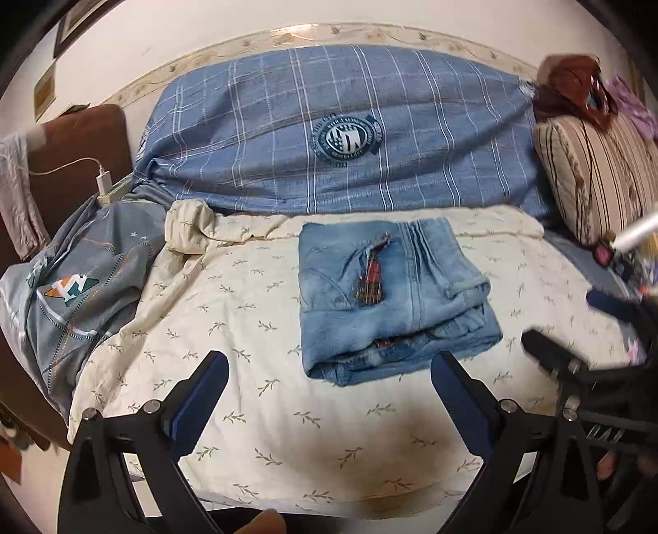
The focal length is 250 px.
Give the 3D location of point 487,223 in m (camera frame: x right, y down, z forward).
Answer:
(0.319, -0.118, 0.421)

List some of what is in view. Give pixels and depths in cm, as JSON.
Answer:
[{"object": "jeans", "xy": [391, 299], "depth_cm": 23.6}, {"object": "blue plaid duvet", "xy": [350, 131], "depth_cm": 47.0}]

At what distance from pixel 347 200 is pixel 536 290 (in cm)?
39.1

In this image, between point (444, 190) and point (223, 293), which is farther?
point (444, 190)

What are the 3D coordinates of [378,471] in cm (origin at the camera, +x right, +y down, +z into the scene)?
(4.3, 16.1, 16.7)

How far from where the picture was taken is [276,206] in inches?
20.20

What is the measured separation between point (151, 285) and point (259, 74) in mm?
519

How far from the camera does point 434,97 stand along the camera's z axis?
43.5 cm

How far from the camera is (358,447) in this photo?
0.602 ft

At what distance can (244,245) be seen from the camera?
45.1 cm

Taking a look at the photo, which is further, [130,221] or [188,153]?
[188,153]

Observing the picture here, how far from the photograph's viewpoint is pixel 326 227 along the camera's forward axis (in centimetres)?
35.0

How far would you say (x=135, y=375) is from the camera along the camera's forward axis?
0.234 meters

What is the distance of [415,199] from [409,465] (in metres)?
0.474

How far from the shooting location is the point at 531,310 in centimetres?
25.8

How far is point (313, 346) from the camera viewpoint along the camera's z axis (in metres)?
0.220

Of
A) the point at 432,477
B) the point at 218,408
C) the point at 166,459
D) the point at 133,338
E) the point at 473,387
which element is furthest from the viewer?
the point at 133,338

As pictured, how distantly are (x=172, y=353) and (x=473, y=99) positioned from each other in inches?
31.31
